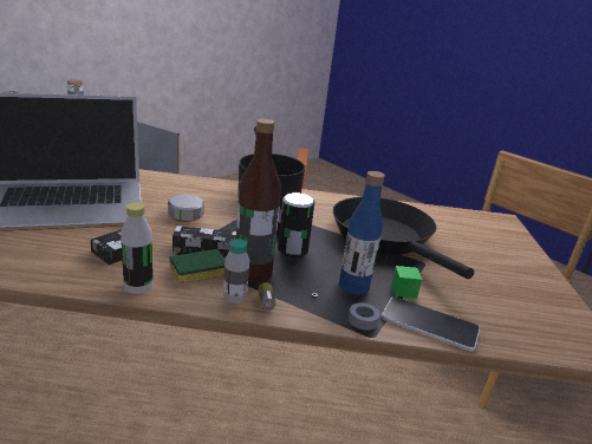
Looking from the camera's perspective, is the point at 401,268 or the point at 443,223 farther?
the point at 443,223

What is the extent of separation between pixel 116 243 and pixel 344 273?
1.464 ft

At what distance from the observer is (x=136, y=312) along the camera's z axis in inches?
32.74

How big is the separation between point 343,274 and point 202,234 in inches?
11.76

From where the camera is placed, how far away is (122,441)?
1.587 metres

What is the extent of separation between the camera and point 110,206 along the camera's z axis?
1.140m

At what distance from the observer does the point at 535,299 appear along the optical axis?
1002 mm

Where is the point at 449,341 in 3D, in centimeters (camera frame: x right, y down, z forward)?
(25.5, 20.0, 83.6)

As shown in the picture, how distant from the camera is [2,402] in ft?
5.456

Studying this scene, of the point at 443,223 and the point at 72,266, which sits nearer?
the point at 72,266

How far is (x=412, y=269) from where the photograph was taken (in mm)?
966

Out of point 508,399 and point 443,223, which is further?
point 508,399

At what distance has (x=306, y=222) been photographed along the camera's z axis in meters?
1.010

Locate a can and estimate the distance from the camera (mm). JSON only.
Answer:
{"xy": [186, 208], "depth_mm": 1122}

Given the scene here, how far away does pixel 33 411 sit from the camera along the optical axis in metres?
1.645

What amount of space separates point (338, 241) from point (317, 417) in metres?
0.929

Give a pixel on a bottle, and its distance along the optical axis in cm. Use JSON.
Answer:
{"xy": [236, 272], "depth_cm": 84.4}

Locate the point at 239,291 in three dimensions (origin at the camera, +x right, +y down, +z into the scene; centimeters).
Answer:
(-9.9, 12.2, 86.3)

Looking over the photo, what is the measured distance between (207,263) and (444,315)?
1.456ft
